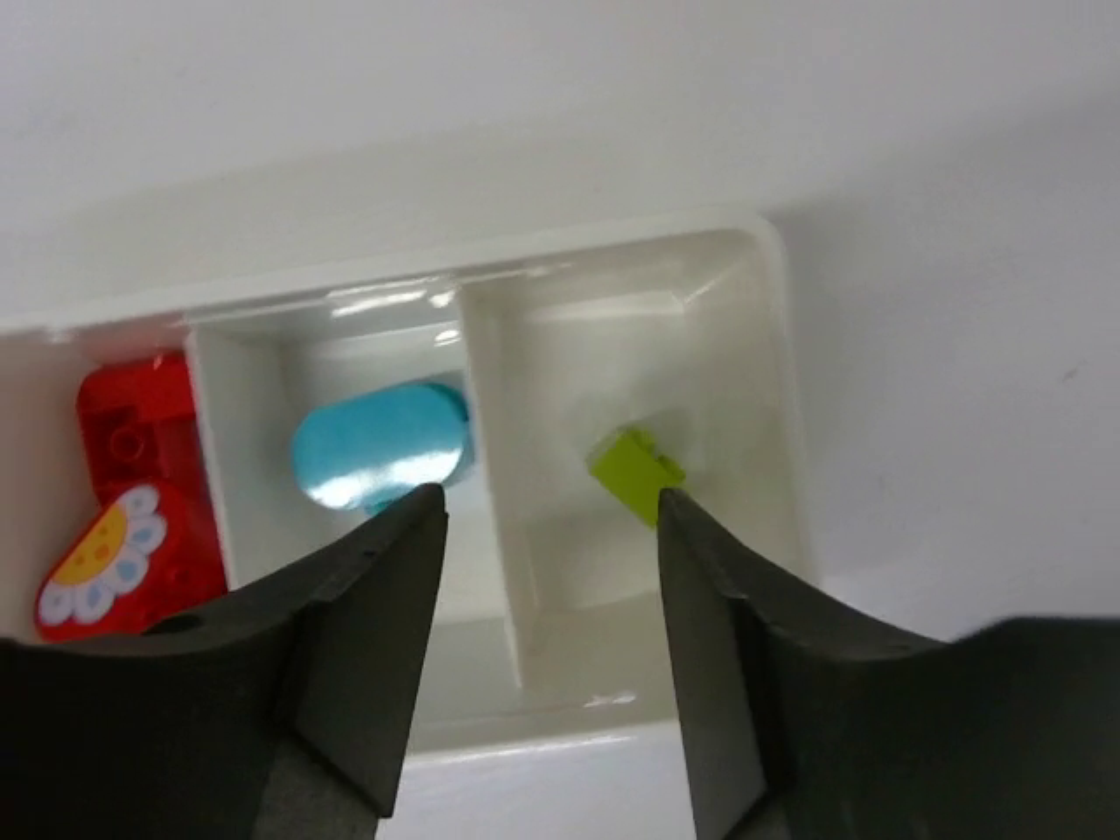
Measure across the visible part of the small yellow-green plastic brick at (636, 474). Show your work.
True size ≈ 2.2 cm
Endpoints: (616, 497), (657, 452)
Size in the image = √((657 - 616)² + (497 - 452)²) = 61 px
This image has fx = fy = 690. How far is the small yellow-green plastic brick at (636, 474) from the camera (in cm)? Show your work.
Depth = focal length · true size / size in the image = 690 · 2.2 / 61 = 24.9 cm
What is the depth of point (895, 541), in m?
0.28
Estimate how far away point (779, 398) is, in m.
0.18
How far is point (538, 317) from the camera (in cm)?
27.1
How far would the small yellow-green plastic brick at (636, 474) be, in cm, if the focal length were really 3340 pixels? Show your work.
Depth = focal length · true size / size in the image = 3340 · 2.2 / 61 = 120.5 cm
